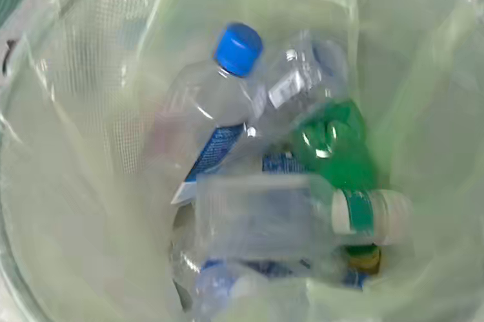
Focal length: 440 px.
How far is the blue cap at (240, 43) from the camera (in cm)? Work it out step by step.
True span: about 3.5 cm
Edge pixels: (227, 71), (249, 27)
Apparent span = sqrt((249 - 227)^2 + (71 - 27)^2) = 49 px
Distance from the camera = focal length * true span / apparent span = 440 * 3.5 / 49 = 31.4 cm
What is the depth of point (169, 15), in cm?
29.5
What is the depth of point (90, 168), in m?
0.28
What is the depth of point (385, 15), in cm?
26.2
